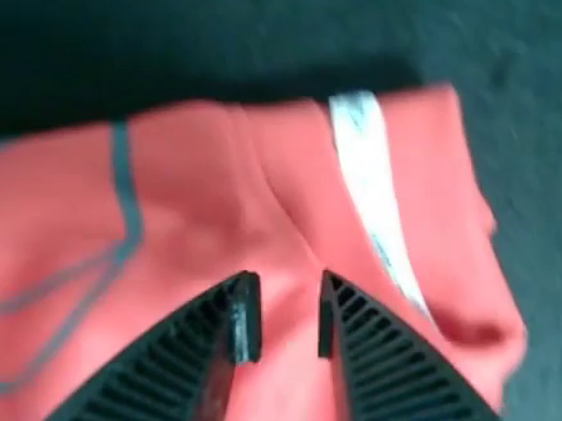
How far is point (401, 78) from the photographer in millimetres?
159

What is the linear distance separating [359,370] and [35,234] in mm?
101

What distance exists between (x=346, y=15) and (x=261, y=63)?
0.026 meters

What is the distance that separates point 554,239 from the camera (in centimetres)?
16.6

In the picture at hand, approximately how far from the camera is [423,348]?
0.102 metres

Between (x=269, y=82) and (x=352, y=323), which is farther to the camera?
(x=269, y=82)

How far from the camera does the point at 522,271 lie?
0.166 meters

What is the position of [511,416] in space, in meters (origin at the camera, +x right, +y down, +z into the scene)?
(0.067, 0.060, 0.173)

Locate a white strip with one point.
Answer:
(369, 198)

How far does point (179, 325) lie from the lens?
0.357 feet

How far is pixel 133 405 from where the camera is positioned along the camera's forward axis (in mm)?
90

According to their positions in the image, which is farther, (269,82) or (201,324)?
(269,82)

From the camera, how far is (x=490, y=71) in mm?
159

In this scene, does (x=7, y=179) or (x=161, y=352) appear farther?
(x=7, y=179)

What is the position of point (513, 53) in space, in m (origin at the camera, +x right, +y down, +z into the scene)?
(0.064, -0.043, 0.159)

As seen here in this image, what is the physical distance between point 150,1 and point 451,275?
0.110 meters

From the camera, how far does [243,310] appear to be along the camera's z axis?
12.0 centimetres

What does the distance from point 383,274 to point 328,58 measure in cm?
6.1
